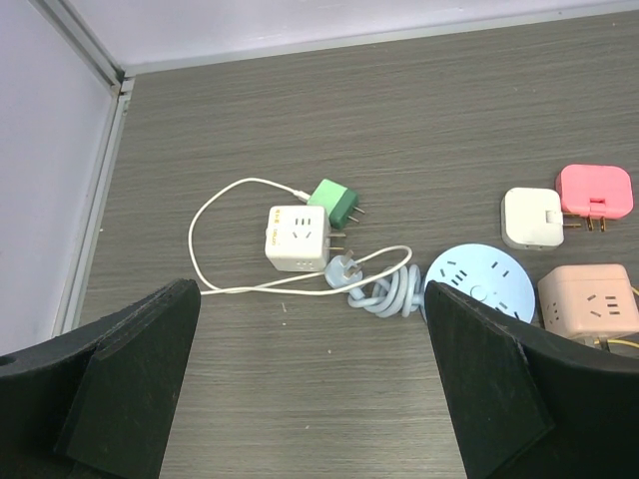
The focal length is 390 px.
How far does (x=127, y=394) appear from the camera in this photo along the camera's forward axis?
0.094 m

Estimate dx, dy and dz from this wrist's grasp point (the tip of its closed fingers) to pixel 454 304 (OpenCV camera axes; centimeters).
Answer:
(4.4, 0.1, -3.1)

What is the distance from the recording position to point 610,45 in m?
0.482

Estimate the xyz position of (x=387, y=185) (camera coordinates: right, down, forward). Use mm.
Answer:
(78, -65, 453)

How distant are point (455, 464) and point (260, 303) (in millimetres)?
238

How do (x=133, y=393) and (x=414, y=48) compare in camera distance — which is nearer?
(x=133, y=393)

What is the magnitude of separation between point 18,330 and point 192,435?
249 millimetres

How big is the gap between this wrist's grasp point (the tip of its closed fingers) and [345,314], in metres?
0.262

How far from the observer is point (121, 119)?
56.6 cm

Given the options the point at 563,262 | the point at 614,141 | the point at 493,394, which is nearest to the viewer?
the point at 493,394

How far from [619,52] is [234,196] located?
0.504 m

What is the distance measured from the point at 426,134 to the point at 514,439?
43.4 centimetres

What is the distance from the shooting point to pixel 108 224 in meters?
0.492

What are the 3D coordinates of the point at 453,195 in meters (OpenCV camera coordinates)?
(0.149, -0.052, 0.436)

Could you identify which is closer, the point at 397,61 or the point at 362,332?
the point at 362,332

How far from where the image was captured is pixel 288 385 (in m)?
0.386

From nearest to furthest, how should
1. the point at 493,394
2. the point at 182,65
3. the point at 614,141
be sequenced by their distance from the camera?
1. the point at 493,394
2. the point at 614,141
3. the point at 182,65

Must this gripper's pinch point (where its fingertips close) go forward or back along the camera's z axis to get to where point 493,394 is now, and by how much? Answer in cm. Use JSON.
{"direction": "back", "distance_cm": 5.7}

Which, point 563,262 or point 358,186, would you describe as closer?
point 563,262

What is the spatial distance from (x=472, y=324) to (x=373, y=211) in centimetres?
34.5

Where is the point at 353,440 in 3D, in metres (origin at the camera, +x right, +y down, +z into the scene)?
(0.031, 0.183, 0.358)

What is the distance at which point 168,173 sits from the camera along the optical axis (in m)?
0.508

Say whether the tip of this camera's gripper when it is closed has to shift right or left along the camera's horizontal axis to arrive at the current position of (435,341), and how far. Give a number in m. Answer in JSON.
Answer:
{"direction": "right", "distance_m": 0.044}

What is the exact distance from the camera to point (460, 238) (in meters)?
0.416

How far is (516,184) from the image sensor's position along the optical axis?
43.0 centimetres

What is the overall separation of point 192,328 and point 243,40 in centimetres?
55.6

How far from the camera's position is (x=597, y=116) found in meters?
0.447
